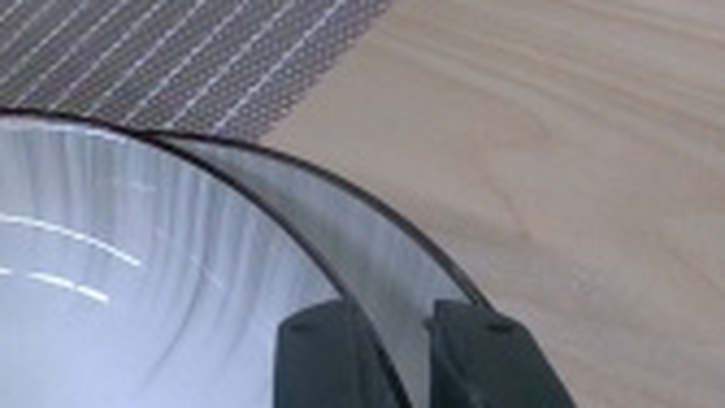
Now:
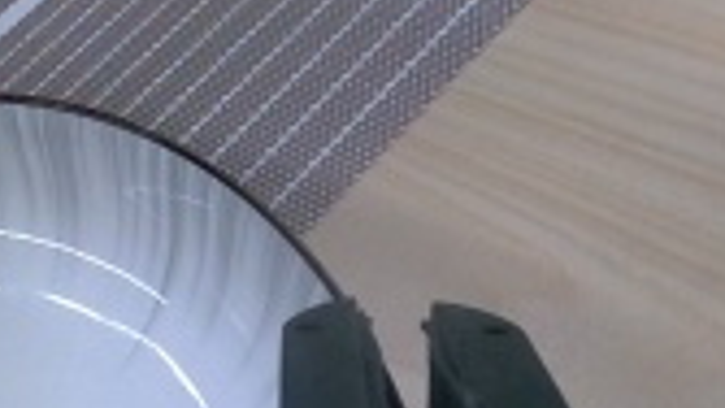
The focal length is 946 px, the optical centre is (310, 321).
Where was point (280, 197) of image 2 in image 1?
[260, 84]
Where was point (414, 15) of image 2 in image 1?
out of view
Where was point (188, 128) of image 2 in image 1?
[171, 23]
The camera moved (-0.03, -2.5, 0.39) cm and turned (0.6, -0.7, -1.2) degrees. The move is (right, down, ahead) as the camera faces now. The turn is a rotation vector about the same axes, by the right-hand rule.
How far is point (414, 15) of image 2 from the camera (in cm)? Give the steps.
Same point in image 1: out of view, so can't triangulate
Depth ≈ 22.9 cm
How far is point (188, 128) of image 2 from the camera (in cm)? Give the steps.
Same point in image 1: (171, 23)
Lens distortion: small
With the camera's turn undone = (171, 23) rotated by (-0.6, 0.7, 1.2) degrees = (189, 32)
Shift in y = 32 - 128 = -96 px
Pixels from centre = 32 - 321 = -289 px
Depth = (focal length * move down - pixels from centre * move ahead) / shift = (946 * (-2.5) - (-289) * 0.39) / (-96) = (-2365 - (-112.71)) / (-96) = -2252.29 / (-96) = 23.5 cm
